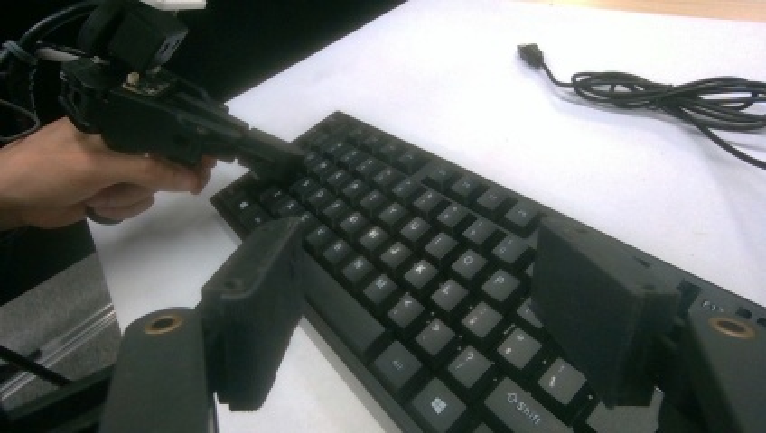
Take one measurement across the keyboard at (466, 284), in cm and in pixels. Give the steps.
Actual size ≈ 12.6 cm
Endpoints: (358, 376), (554, 212)
Size in the image = √((554 − 358)² + (376 − 212)²) = 256 px
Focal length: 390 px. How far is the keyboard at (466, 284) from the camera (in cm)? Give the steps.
Depth = focal length × actual size ÷ size in the image = 390 × 12.6 ÷ 256 = 19.2 cm
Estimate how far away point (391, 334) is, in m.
0.176
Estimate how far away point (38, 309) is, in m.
1.230
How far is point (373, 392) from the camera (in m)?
0.165
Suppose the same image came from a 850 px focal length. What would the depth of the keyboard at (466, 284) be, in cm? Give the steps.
Depth = focal length × actual size ÷ size in the image = 850 × 12.6 ÷ 256 = 41.8 cm
